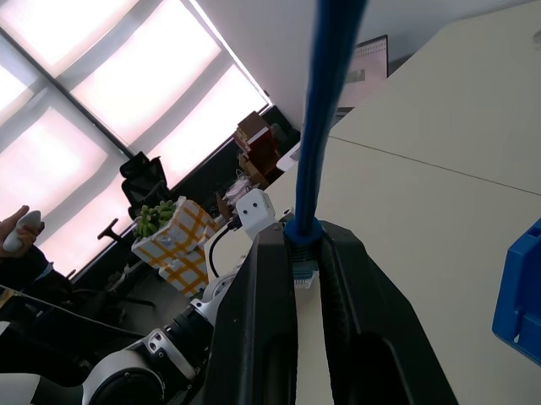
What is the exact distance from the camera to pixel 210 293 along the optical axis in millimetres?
353

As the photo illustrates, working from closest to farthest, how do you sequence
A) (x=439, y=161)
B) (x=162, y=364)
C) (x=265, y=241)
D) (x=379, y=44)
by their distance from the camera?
1. (x=265, y=241)
2. (x=162, y=364)
3. (x=439, y=161)
4. (x=379, y=44)

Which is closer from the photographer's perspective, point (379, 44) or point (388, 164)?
point (388, 164)

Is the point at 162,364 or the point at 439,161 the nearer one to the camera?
the point at 162,364

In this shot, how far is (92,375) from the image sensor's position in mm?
293

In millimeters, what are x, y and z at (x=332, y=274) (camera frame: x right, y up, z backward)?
(15, -16, -73)

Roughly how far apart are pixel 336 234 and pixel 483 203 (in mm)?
322

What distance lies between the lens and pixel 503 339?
0.667ft

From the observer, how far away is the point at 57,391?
29.0 centimetres

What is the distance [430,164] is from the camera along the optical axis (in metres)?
0.433

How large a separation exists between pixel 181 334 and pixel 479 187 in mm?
344

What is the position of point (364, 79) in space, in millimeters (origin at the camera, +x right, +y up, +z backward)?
(284, 353, -952)

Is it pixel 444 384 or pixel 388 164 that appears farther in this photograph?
pixel 388 164

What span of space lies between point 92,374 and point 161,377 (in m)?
0.059

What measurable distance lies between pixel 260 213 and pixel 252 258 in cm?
32.0

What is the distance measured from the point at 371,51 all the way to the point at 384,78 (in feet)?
0.281

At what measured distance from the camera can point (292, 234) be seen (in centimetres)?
8.9

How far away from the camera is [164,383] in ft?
1.012

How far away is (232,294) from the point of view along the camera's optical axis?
6.9 cm

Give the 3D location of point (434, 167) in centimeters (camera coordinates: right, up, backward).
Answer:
(21.5, 4.5, -42.2)

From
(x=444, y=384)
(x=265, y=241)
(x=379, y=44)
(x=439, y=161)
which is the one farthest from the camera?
(x=379, y=44)

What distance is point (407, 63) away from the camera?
0.711m

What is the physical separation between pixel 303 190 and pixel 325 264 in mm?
18
